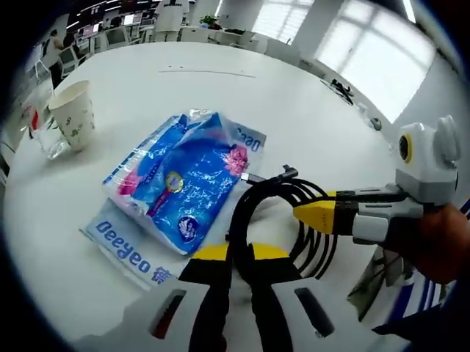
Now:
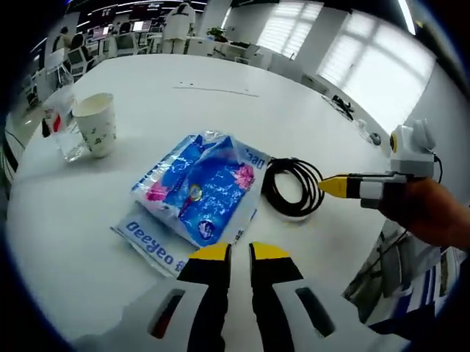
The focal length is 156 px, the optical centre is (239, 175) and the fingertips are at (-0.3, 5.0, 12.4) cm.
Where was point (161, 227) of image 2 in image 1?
[135, 228]
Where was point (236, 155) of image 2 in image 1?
[226, 135]
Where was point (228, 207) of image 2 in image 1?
[215, 199]
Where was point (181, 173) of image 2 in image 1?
[157, 159]
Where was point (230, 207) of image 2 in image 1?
[218, 199]
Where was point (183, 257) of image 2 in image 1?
[162, 262]
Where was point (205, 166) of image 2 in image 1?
[188, 150]
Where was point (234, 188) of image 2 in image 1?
[224, 175]
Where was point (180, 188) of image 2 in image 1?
[153, 177]
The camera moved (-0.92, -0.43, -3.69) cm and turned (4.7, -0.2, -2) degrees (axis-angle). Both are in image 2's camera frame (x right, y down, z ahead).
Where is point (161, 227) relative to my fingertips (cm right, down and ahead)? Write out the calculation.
Match in image 1: (135, 228)
Lens distortion: too large to triangulate
Estimated depth ≈ 14.0 cm
Right of the camera ≈ -8.2 cm
Down from the camera ≈ 5.5 cm
From the fingertips = (right, down, depth) − fingertips = (-8.2, 5.5, 14.0) − (-0.3, 5.0, 12.4) = (-7.9, 0.5, 1.6) cm
Between the fingers? no
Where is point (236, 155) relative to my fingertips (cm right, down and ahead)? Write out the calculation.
Match in image 1: (226, 135)
Lens distortion: small
Corrected for the turn = (226, 135) rotated by (-4.7, 0.2, 2) degrees = (228, 148)
Parallax in x = 228 − 236 = -8 px, too small to triangulate
Estimated depth ≈ 21.5 cm
Right of the camera = (x − centre x) × depth / focal length = (236 − 239) × 21.5 / 156 = -0.4 cm
Down from the camera = (y − centre y) × depth / focal length = (155 − 175) × 21.5 / 156 = -2.8 cm
From the fingertips = (right, down, depth) − fingertips = (-0.4, -2.8, 21.5) − (-0.3, 5.0, 12.4) = (-0.1, -7.8, 9.1) cm
Between the fingers? no
